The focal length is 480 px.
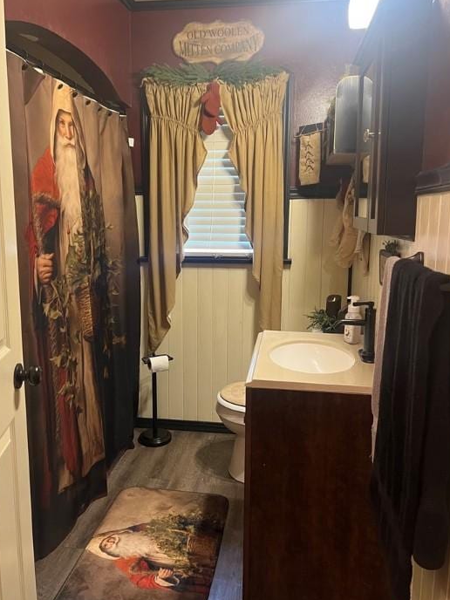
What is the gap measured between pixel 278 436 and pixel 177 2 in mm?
2473

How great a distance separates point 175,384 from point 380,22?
7.74 feet

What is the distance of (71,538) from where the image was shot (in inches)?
82.8

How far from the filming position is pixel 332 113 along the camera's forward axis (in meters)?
2.28

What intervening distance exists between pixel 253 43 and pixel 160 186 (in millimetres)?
966

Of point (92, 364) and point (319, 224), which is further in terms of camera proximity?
point (319, 224)

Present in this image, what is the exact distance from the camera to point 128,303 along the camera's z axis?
2762mm

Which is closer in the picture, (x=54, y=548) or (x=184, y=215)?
(x=54, y=548)

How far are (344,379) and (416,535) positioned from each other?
2.37 feet

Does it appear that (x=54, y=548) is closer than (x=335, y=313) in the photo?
Yes

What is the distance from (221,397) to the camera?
8.04 ft

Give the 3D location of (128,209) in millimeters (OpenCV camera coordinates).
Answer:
(-552, -517, 2718)

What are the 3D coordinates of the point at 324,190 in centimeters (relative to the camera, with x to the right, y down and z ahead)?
(58, -63, 274)

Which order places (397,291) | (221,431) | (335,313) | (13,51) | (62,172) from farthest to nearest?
1. (221,431)
2. (335,313)
3. (62,172)
4. (13,51)
5. (397,291)

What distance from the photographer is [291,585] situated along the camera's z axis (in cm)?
166

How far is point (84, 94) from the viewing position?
2468 mm

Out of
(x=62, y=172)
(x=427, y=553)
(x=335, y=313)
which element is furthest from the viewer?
(x=335, y=313)

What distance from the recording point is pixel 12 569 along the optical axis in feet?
4.18

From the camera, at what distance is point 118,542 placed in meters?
2.05

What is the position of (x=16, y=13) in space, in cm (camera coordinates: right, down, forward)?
(-73, -100, 164)

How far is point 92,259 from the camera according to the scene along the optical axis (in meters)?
2.31

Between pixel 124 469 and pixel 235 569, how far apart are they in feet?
3.20

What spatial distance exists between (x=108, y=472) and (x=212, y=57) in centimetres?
241
